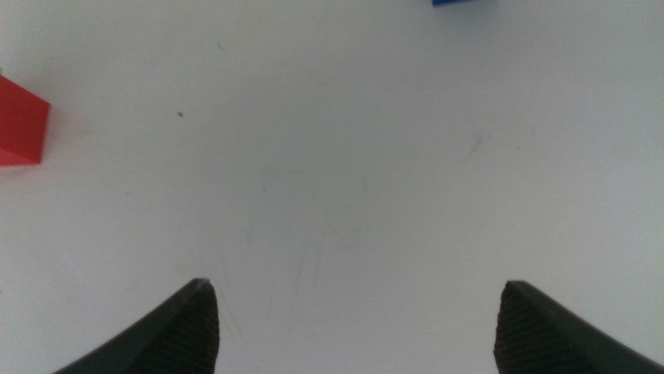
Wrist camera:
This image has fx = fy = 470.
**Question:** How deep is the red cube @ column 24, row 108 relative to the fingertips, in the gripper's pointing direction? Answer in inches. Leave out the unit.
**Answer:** 9.7

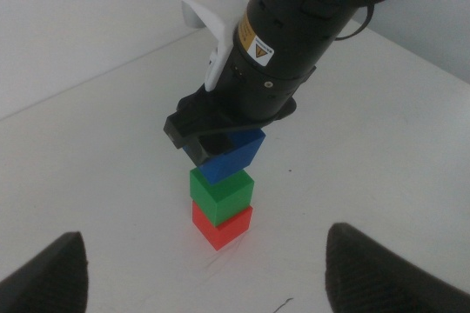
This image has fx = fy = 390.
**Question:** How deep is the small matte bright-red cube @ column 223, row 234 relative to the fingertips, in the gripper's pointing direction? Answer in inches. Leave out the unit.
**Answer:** 11.3

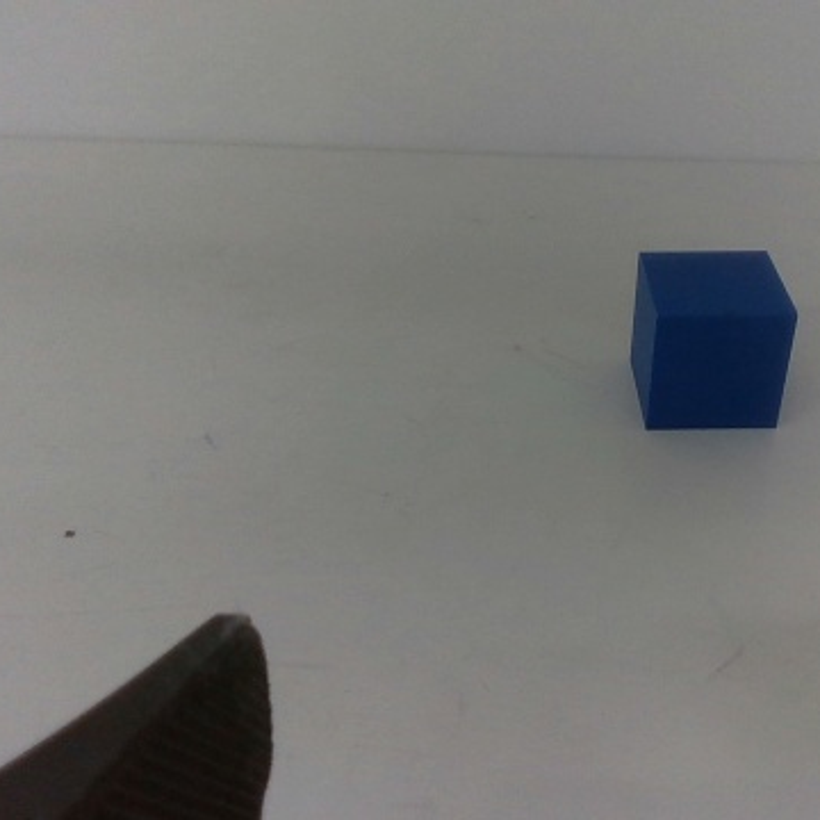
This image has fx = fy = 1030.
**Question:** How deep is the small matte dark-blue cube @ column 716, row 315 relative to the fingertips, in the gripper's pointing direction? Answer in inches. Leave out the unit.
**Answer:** 10.2

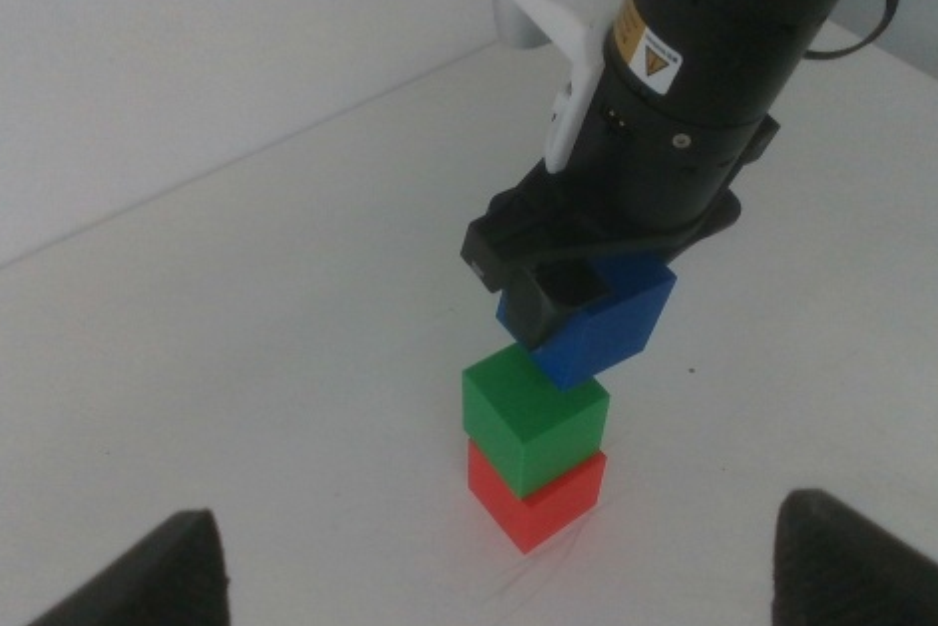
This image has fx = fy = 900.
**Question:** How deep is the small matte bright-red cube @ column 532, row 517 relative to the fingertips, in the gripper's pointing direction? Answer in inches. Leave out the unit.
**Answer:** 11.1

